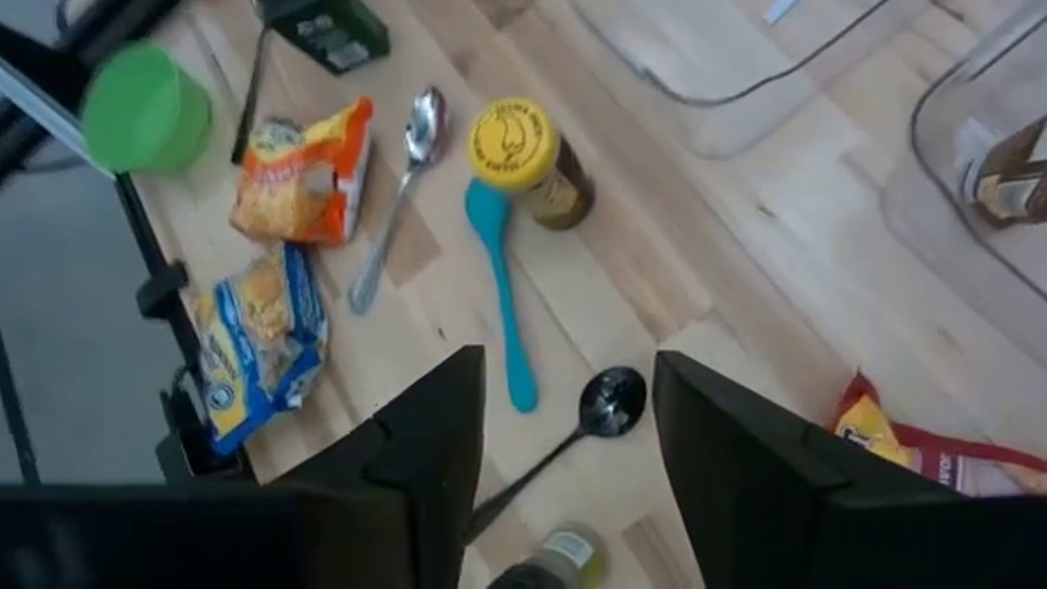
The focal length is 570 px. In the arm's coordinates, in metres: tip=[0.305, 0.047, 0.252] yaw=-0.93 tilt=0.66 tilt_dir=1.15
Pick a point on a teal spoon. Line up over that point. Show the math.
Teal spoon: at (492, 229)
Going straight down, the gripper lands at: (687, 387)
Gap right in the image ~ -0.124 m
Gap up in the image ~ 0.109 m
Image right, in the arm's axes = (cos(yaw), sin(yaw)) = (cos(-0.93), sin(-0.93)) = (0.598, -0.802)
Image up, in the arm's axes = (-sin(yaw), cos(yaw)) = (0.802, 0.598)
Move = gap right * image right + gap up * image up = -0.124 * (0.598, -0.802) + 0.109 * (0.802, 0.598) = (0.013, 0.165) m
New position = tip + move = (0.305, 0.047) + (0.013, 0.165) = (0.318, 0.212) m
Distance to move = sqrt(0.013**2 + 0.165**2) = 0.166 m
Lined up already (within 0.02 m)? 0.166 >= 0.02, so no
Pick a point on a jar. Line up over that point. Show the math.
Jar: at (520, 152)
Going straight down, the gripper lands at: (687, 387)
Gap right in the image ~ -0.068 m
Gap up in the image ~ 0.119 m
Image right, in the arm's axes = (cos(yaw), sin(yaw)) = (cos(-0.93), sin(-0.93)) = (0.598, -0.802)
Image up, in the arm's axes = (-sin(yaw), cos(yaw)) = (0.802, 0.598)
Move = gap right * image right + gap up * image up = -0.068 * (0.598, -0.802) + 0.119 * (0.802, 0.598) = (0.055, 0.126) m
New position = tip + move = (0.305, 0.047) + (0.055, 0.126) = (0.360, 0.173) m
Distance to move = sqrt(0.055**2 + 0.126**2) = 0.137 m
Lined up already (within 0.02 m)? 0.137 >= 0.02, so no
